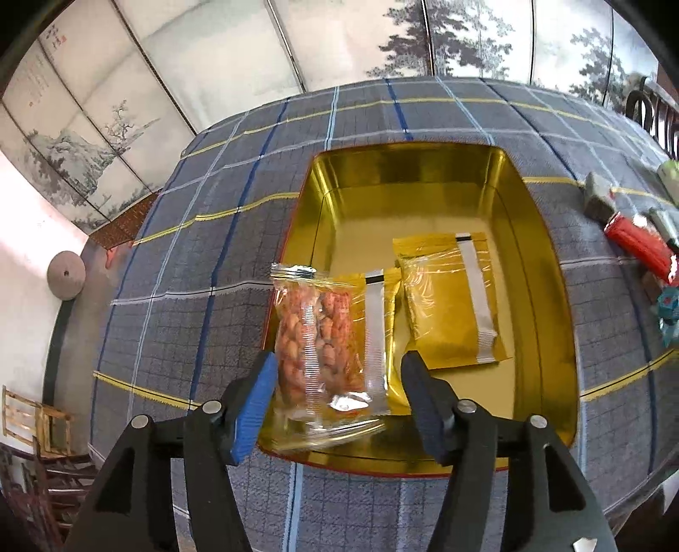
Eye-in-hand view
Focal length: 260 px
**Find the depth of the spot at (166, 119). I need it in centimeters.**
approx. 75.3 centimeters

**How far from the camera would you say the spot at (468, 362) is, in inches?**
approx. 5.5 inches

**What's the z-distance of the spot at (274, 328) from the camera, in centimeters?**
approx. 14.7 centimeters

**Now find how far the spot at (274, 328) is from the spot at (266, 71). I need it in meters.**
approx. 1.016 meters

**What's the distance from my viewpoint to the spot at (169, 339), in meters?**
approx. 0.220 meters

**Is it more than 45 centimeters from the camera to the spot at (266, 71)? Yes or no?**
yes

